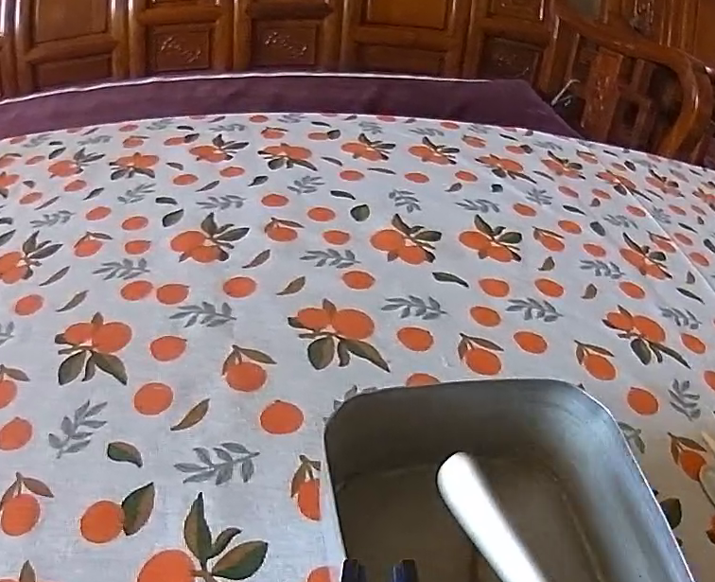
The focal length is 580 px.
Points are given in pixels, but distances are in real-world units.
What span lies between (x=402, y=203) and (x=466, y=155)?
139mm

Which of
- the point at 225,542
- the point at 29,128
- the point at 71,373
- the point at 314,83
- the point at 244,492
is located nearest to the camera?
the point at 225,542

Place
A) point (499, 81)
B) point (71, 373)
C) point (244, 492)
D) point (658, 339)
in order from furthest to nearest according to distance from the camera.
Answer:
point (499, 81) → point (658, 339) → point (71, 373) → point (244, 492)

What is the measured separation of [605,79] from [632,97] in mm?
97

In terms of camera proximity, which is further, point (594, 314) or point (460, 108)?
point (460, 108)

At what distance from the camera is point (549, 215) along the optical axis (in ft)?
1.59

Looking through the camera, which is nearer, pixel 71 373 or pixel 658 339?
pixel 71 373

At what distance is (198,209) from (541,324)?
10.42 inches

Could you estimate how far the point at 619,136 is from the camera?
949mm

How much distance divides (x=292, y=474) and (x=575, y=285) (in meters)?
0.25

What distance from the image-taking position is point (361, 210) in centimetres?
44.9

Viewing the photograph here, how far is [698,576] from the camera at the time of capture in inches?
8.58

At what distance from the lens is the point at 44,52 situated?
108.5 cm

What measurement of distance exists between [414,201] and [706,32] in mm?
1270

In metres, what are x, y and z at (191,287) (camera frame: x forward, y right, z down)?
(0.356, -0.103, -0.005)

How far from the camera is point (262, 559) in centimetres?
21.4

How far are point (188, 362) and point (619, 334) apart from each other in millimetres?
272

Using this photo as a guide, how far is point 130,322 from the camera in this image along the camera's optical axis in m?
0.33

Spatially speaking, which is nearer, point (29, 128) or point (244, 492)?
point (244, 492)

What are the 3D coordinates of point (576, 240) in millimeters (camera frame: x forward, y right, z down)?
(456, 177, -47)

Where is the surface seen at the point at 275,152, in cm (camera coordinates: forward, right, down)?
(53.2, -7.5, -13.1)

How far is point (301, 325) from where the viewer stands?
334mm

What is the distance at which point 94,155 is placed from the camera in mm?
523
